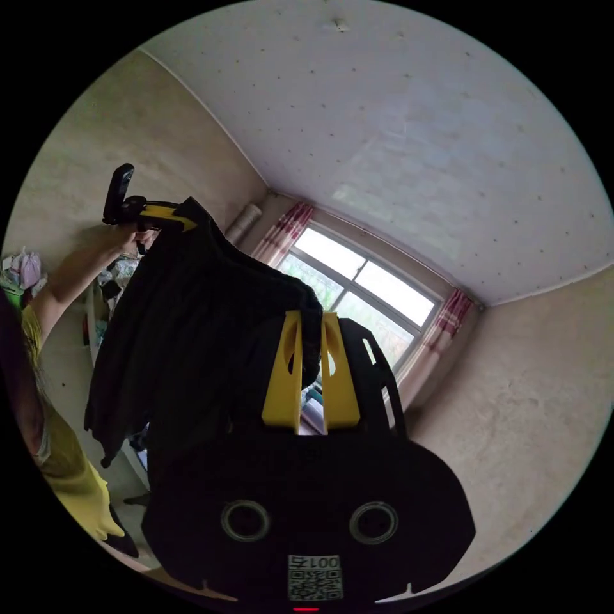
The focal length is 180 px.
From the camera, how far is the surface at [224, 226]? 251.4 cm
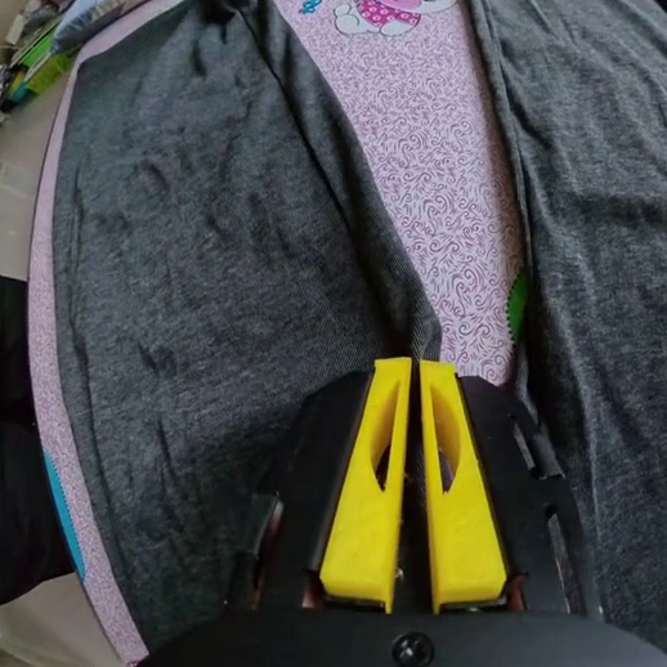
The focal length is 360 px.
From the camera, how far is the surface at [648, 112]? 19.0 cm
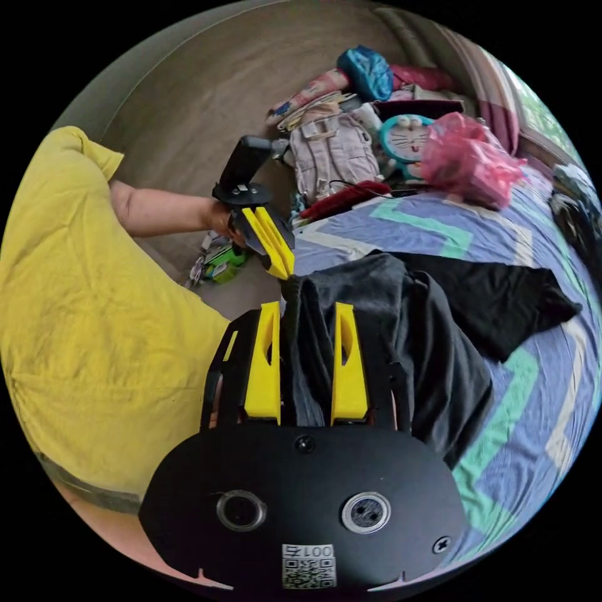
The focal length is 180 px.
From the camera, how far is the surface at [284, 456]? 4.0 cm
